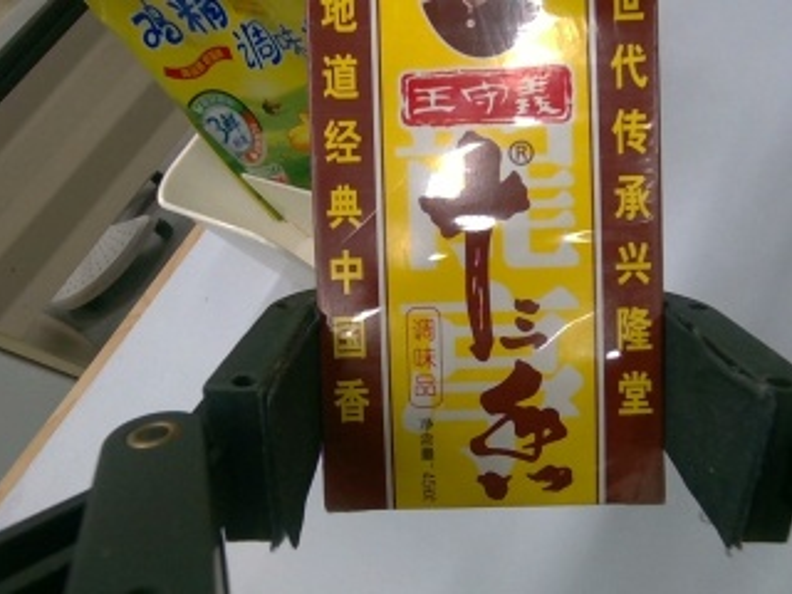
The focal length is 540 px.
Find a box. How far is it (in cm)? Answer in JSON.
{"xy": [486, 97], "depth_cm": 8.0}
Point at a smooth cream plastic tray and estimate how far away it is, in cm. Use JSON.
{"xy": [201, 191], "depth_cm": 29.6}
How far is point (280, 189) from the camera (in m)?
0.284
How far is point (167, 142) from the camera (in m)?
1.325
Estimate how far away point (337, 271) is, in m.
0.082
